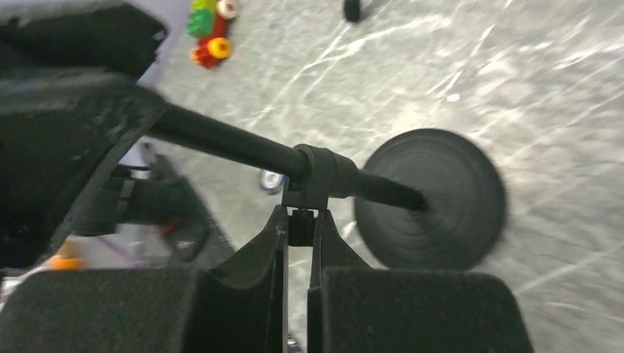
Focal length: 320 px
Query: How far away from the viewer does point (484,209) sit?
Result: around 21.4 centimetres
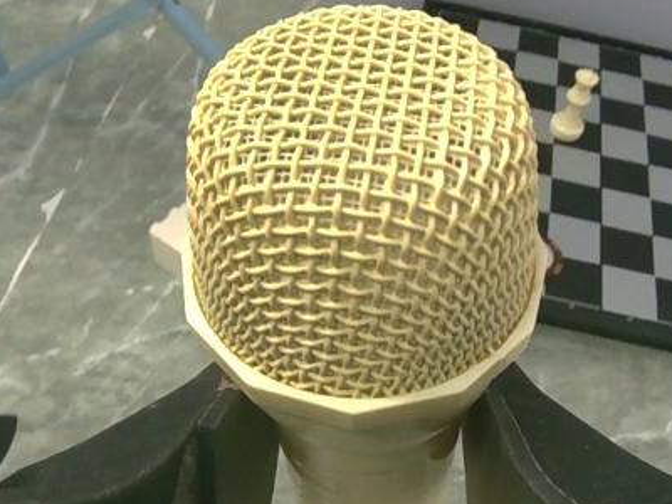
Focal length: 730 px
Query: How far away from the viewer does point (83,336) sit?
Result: around 43.5 centimetres
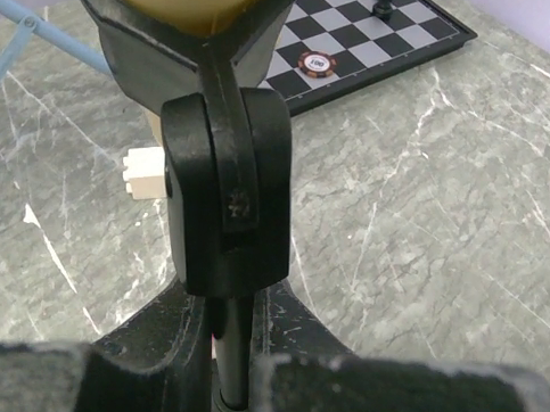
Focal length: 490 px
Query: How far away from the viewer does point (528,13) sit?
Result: around 63.9 centimetres
